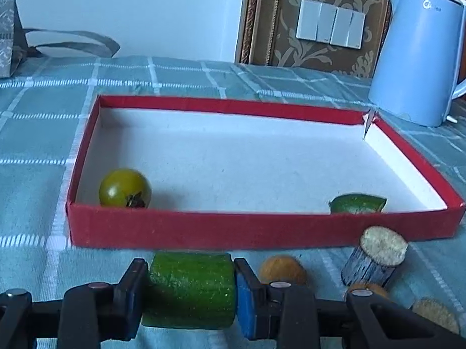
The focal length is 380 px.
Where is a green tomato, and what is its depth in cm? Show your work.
Location: (124, 188)
Endpoints: (99, 187), (150, 187)
Apparent span = 150 - 99 = 51 px
True span ≈ 3.4 cm
Depth = focal length × true span / apparent span = 380 × 3.4 / 51 = 25.3 cm
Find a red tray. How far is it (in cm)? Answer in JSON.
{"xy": [264, 230], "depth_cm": 22.7}
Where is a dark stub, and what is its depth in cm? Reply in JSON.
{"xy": [376, 255], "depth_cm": 20.4}
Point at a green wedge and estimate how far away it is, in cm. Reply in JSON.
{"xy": [357, 204], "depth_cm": 25.3}
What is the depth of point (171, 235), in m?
0.223
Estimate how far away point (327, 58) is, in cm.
78.7
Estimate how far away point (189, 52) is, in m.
0.757
